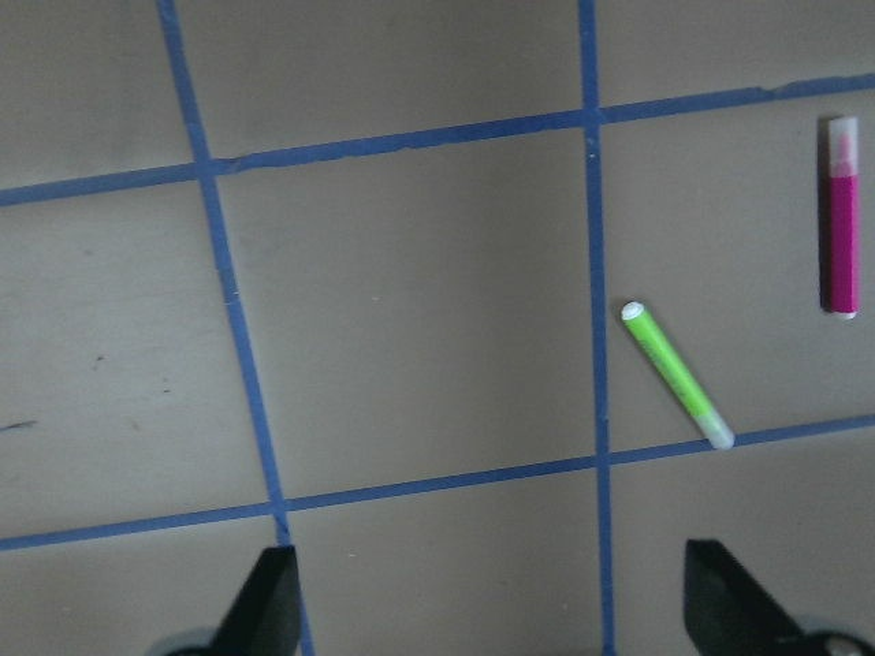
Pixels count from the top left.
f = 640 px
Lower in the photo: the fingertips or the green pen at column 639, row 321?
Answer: The fingertips
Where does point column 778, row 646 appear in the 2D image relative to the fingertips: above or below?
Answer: Below
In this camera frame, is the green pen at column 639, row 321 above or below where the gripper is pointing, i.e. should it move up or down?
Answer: Up
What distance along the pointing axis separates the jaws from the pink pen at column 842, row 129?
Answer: 25.9 cm
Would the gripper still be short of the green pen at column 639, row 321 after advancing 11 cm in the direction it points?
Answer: Yes
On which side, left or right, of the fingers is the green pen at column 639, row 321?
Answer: Right
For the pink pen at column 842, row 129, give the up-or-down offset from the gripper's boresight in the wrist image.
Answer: Up 15.6 cm
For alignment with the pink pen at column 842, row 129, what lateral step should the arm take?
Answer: Right 24.1 cm
